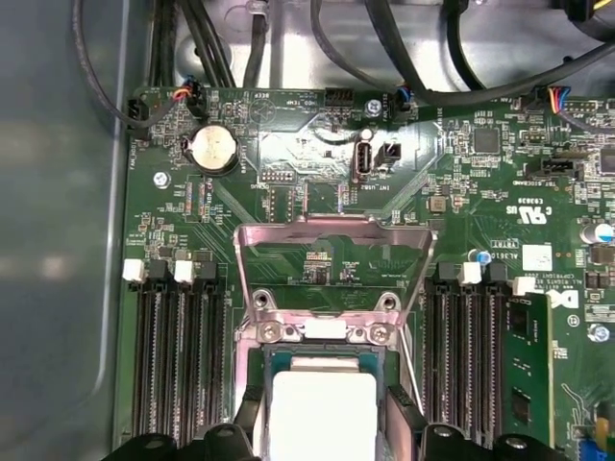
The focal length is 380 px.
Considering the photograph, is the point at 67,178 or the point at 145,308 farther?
the point at 145,308

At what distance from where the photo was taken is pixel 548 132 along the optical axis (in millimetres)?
173

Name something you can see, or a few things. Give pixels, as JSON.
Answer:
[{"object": "cover", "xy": [331, 233]}]

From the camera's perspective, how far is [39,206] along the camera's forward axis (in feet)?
0.393

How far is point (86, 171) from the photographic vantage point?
145 mm

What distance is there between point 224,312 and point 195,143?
7.5 centimetres

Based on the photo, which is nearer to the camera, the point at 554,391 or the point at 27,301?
the point at 27,301

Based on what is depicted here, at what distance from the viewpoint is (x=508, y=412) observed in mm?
155

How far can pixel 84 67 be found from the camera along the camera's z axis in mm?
135

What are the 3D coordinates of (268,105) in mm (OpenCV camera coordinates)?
(-18, -60, 174)

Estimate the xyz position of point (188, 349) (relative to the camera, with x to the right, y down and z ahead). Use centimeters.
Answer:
(-5.1, 4.9, 16.2)

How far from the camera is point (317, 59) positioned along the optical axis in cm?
19.0

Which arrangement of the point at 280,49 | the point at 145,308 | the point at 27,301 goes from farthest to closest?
the point at 280,49, the point at 145,308, the point at 27,301

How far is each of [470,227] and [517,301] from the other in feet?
0.121

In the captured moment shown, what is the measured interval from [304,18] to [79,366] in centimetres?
18.7

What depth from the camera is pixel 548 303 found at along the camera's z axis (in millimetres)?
135

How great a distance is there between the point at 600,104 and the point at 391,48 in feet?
0.378

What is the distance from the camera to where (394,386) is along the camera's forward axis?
14.5 centimetres
